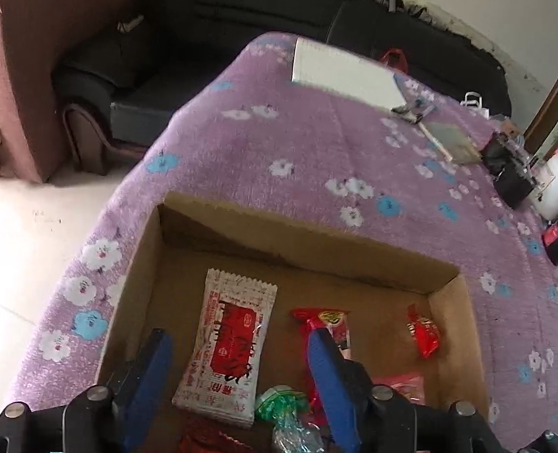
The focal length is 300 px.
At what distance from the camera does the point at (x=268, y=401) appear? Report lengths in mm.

121 millimetres

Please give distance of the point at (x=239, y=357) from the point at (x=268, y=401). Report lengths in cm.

2.5 centimetres

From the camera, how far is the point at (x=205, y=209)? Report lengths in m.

0.146 metres

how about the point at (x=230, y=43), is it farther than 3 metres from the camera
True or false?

False

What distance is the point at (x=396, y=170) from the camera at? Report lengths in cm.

29.4 centimetres

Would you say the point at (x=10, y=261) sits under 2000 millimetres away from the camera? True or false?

True

